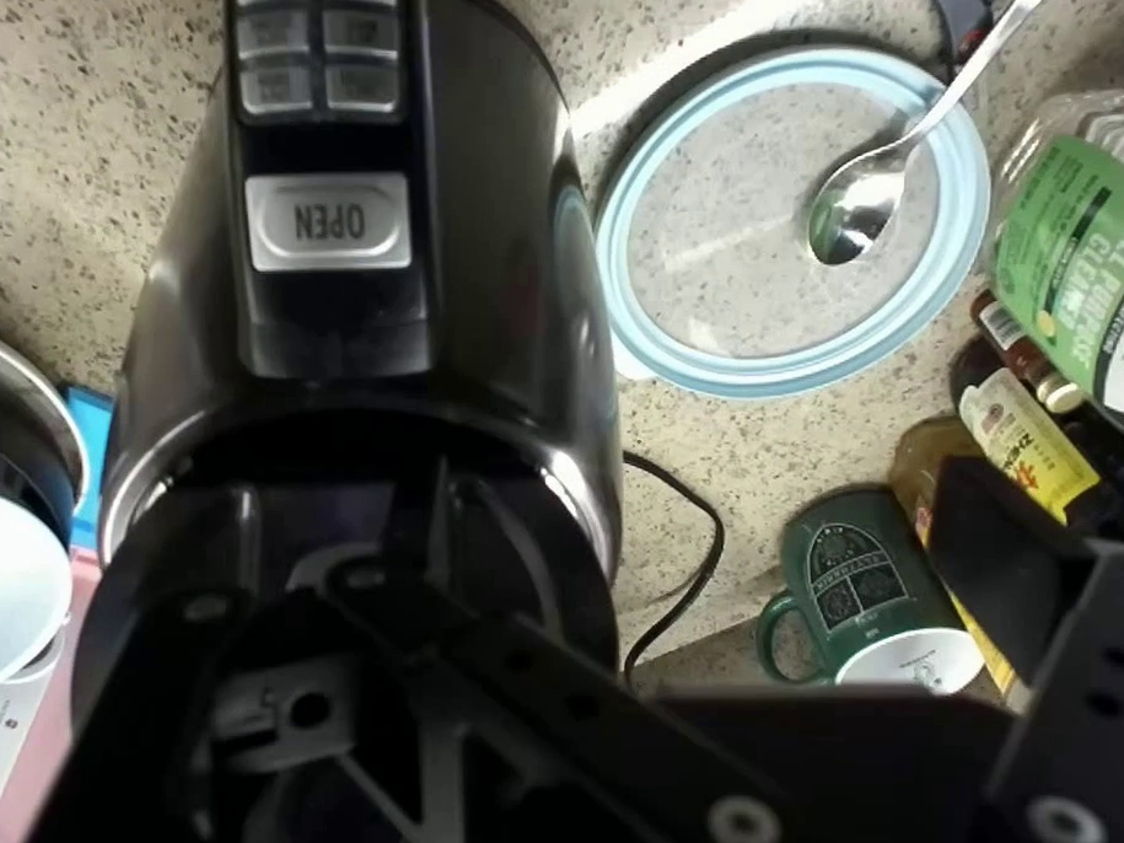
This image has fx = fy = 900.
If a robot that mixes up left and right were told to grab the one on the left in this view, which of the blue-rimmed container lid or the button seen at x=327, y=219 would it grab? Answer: The blue-rimmed container lid
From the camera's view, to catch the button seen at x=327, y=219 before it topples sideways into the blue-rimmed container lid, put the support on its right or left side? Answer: Right
